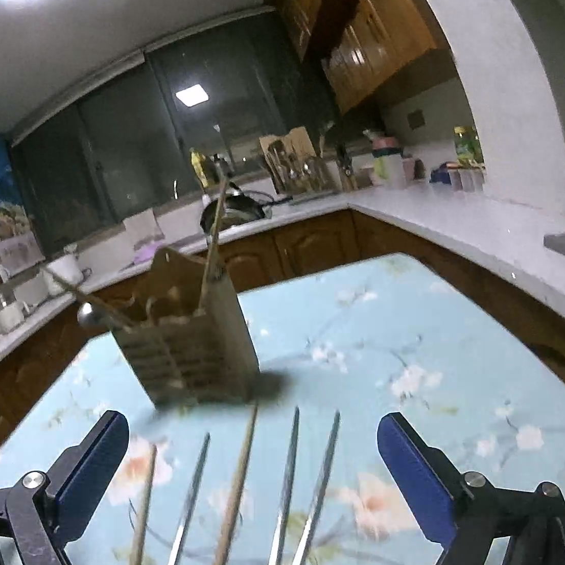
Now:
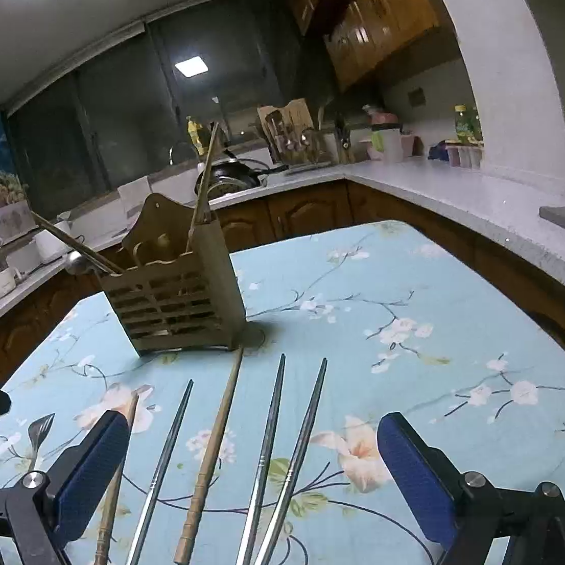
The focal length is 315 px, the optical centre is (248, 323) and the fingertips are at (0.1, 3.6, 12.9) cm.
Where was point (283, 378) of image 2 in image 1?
[298, 432]
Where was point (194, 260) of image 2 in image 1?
[207, 318]
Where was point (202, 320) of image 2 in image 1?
[216, 374]
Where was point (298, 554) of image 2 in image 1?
out of view
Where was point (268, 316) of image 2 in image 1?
[281, 366]
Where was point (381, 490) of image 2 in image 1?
[392, 541]
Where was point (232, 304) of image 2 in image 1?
[245, 357]
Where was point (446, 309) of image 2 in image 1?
[454, 353]
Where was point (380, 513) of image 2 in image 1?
[392, 561]
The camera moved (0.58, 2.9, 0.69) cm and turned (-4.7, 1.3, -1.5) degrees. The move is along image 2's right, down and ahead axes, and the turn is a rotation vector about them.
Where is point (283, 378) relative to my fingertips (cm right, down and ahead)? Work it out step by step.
Same point in image 1: (298, 432)
Lens distortion: too large to triangulate
Depth ≈ 26.8 cm
Right of the camera ≈ 3.1 cm
Down from the camera ≈ 4.8 cm
Offset = (right, down, depth) − fingertips = (3.1, 4.8, 26.8) − (0.1, 3.6, 12.9) = (3.0, 1.2, 13.9) cm
Would closing now pinch that exact spot? no
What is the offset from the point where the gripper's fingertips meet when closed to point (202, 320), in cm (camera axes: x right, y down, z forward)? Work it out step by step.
Same point in image 1: (216, 374)
Lens distortion: small
Without the rotation = (216, 374) rotated by (4.7, -1.3, 1.5) degrees = (208, 347)
Disparity in y = 347 − 320 = 27 px
Pixels from centre = 347 − 323 = 24 px
Depth = (focal length × move down − pixels from centre × move ahead) ÷ disparity = (315 × 2.9 − 24 × 0.69) ÷ 27 = (913.5 − 16.56) ÷ 27 = 896.94 ÷ 27 = 33.2 cm
Right of the camera = (x − centre x) × depth ÷ focal length = (202 − 248) × 33.2 ÷ 315 = -4.8 cm
Down from the camera = (y − centre y) × depth ÷ focal length = (320 − 323) × 33.2 ÷ 315 = -0.3 cm
Offset = (right, down, depth) − fingertips = (-4.8, -0.3, 33.2) − (0.1, 3.6, 12.9) = (-4.9, -3.9, 20.3) cm
Would closing now pinch that exact spot? no
